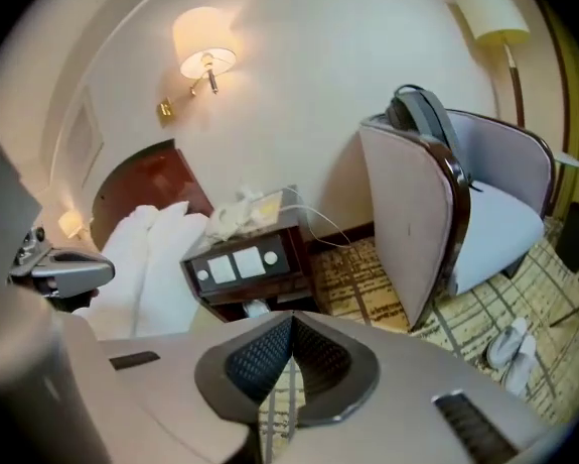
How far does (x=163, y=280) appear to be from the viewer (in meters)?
0.466

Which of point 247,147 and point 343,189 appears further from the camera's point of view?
point 343,189

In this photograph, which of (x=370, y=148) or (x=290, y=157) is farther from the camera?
(x=290, y=157)

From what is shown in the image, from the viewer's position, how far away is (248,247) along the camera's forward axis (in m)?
0.474

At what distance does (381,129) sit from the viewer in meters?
0.368

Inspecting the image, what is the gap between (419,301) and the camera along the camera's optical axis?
370 millimetres

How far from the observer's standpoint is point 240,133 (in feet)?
2.245

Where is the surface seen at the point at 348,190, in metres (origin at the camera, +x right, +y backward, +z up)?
(0.344, -0.832, 0.243)

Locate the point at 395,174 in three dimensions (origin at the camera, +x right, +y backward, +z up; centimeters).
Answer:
(30.4, -37.1, 16.7)

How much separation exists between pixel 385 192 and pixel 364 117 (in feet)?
1.502

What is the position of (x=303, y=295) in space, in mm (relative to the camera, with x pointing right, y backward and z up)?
(65, -678, -294)

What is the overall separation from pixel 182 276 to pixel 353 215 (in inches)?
38.57

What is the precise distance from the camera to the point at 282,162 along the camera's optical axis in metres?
0.764

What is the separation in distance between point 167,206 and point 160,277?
644 mm

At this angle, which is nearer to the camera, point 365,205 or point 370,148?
point 370,148

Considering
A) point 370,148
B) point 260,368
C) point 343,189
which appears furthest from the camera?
point 343,189

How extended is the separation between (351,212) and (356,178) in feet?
0.706

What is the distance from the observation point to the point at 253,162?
0.766m

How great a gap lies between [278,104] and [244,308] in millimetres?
986

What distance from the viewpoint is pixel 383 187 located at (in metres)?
0.496

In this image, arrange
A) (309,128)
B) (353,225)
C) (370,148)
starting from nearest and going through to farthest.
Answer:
(370,148) < (309,128) < (353,225)

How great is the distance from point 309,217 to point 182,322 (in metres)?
0.840

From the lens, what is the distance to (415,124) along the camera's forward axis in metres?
0.400
